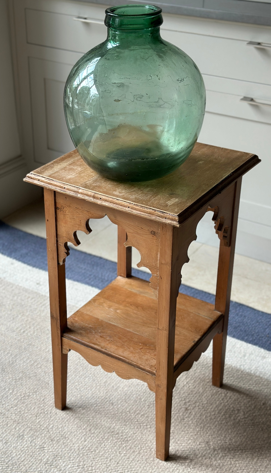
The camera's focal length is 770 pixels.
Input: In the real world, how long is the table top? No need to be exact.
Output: 0.6 m.
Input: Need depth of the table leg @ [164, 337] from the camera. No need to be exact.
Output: 1.9 m.
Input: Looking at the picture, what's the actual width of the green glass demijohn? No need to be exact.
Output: 0.3 m.
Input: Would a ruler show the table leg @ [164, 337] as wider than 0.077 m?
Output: No.
